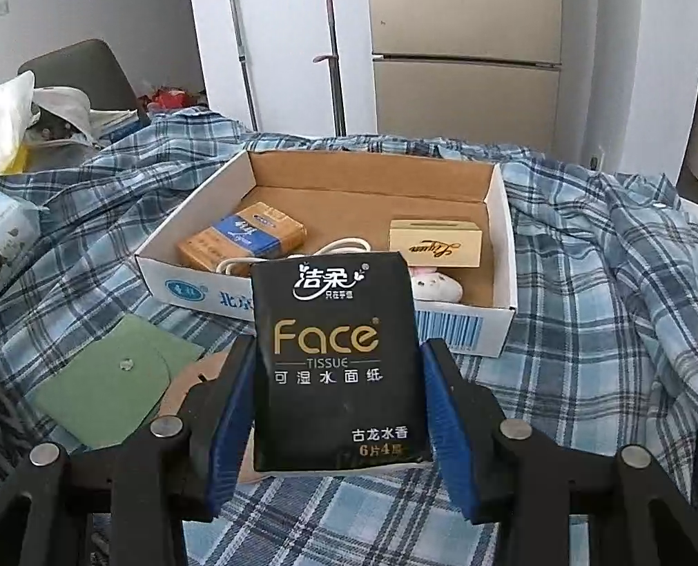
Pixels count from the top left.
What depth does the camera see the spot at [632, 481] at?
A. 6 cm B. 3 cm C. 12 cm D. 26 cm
A
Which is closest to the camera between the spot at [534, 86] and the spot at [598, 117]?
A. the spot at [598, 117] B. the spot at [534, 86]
B
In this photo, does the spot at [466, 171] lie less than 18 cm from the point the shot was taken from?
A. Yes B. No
B
